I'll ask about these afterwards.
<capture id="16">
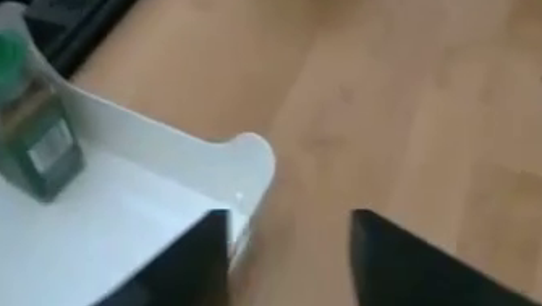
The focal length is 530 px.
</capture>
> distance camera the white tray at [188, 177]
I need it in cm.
33.9
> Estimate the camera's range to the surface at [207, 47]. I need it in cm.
42.2
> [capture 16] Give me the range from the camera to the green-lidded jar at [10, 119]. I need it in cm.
26.9
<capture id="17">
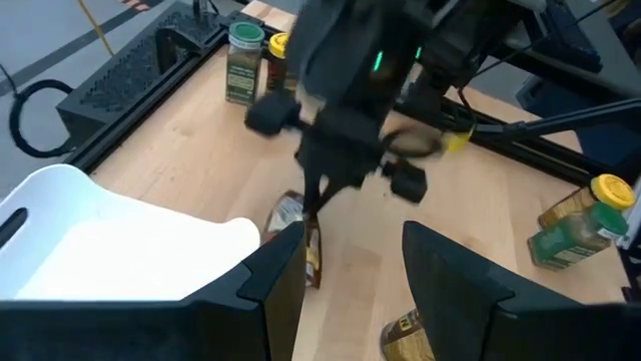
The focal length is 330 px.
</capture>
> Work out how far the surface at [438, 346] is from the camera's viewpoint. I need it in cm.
8.1
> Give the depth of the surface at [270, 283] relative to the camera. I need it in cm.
6.5
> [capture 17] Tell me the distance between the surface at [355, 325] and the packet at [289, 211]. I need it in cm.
13.9
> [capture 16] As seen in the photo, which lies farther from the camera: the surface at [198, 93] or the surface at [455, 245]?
surface at [198, 93]
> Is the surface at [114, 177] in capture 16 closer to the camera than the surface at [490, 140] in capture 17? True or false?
True.
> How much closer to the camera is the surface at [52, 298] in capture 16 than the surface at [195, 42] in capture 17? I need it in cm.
20.1
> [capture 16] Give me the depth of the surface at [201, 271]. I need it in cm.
7.6
